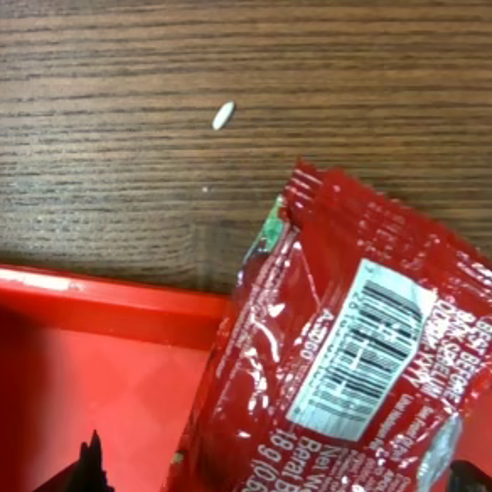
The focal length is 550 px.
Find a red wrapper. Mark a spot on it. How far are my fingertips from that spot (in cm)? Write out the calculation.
Where the fingertips would meet: pixel (271, 490), depth ≈ 9.5 cm
Red wrapper: pixel (379, 322), depth ≈ 10.4 cm
Forward = object depth - fingertip depth = 10.4 - 9.5 = 0.9 cm
Right of the fingertips ≈ 2.0 cm
Down from the fingertips ≈ -2.9 cm
Distance = √(forward² + right² + down²) = √(0.9² + 2.0² + (-2.9)²) = 3.6 cm
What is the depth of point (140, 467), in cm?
13.5
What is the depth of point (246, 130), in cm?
12.8
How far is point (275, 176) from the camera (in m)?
0.129
